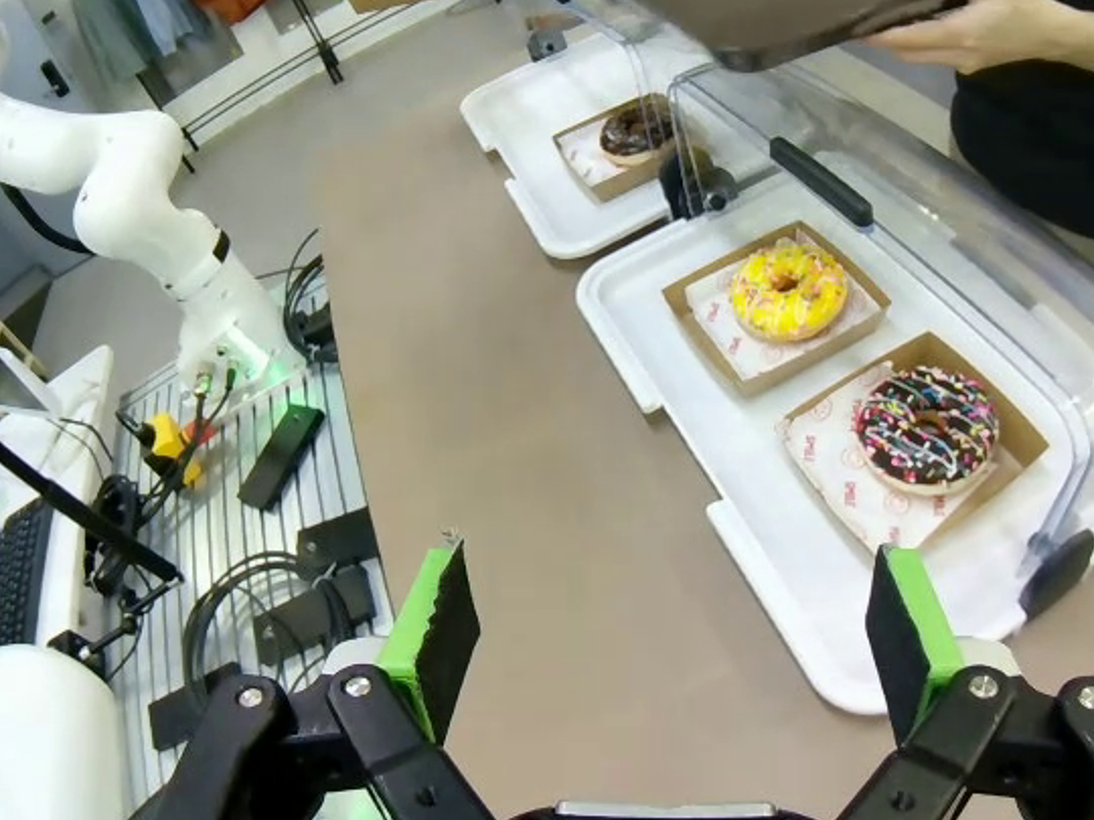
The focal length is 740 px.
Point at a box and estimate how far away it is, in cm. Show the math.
Position in the image: (783, 359)
Edge pixels: (697, 349), (856, 263)
Size in pixels = sqrt((856 - 697)^2 + (349 - 263)^2) = 181 px
Physical size ≈ 14.7 cm
Distance = focal length * physical size / size in pixels = 740 * 14.7 / 181 = 60.1 cm
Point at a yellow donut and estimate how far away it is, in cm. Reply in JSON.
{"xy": [791, 292], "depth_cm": 57.0}
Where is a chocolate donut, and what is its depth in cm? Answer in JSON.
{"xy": [635, 130], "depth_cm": 79.3}
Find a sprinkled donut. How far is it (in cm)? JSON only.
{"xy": [926, 424], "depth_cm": 45.3}
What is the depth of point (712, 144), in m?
0.638
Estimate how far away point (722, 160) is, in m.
0.669
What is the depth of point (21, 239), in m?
2.942
